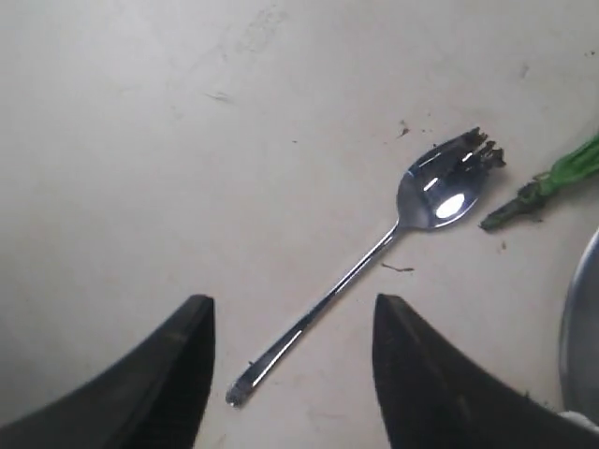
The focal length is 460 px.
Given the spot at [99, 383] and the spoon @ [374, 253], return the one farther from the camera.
The spoon @ [374, 253].
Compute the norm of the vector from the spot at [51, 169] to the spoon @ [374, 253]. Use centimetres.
20.6 centimetres.
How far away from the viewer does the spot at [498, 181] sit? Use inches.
10.5 inches.
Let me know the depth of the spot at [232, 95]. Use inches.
11.3 inches.
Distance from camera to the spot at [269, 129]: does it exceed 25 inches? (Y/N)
N.
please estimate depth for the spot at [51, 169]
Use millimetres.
290 millimetres.
